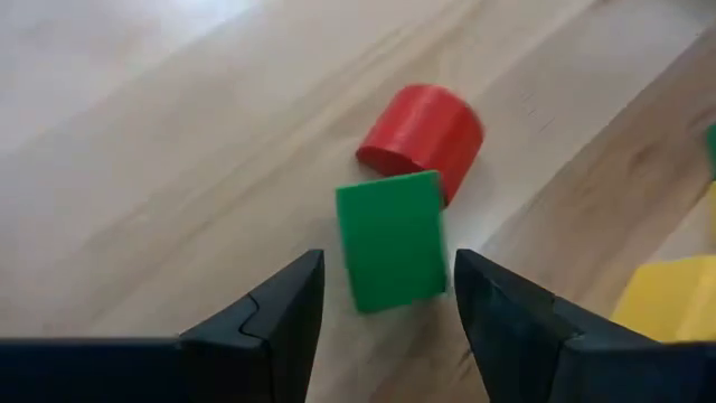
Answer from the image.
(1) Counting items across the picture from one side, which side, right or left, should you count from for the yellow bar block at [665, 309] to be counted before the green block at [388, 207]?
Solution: right
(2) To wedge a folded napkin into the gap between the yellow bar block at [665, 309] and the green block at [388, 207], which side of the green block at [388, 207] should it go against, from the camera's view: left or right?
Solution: right
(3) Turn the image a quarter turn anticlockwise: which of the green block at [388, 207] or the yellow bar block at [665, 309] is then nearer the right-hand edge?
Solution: the yellow bar block
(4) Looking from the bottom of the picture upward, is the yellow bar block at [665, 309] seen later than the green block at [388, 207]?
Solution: no
